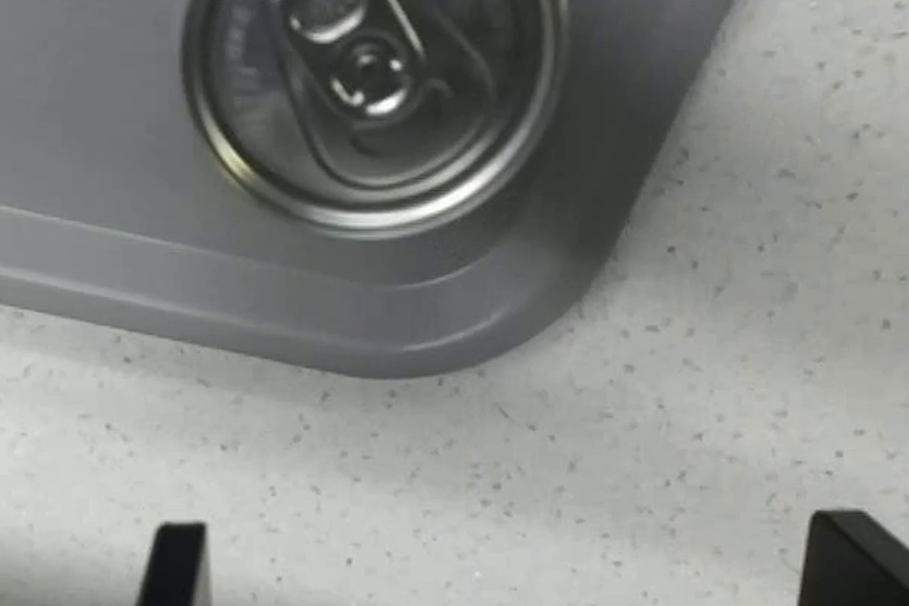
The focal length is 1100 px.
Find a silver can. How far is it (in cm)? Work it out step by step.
Location: (373, 36)
Edge pixels: (184, 71), (561, 71)
Size in the image = 561 - 184 = 377 px
Physical size ~ 8.9 cm
Depth = focal length * physical size / size in the image = 1100 * 8.9 / 377 = 26.0 cm
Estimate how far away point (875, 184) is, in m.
0.28
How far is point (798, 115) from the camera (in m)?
0.27
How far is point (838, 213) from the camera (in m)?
0.28
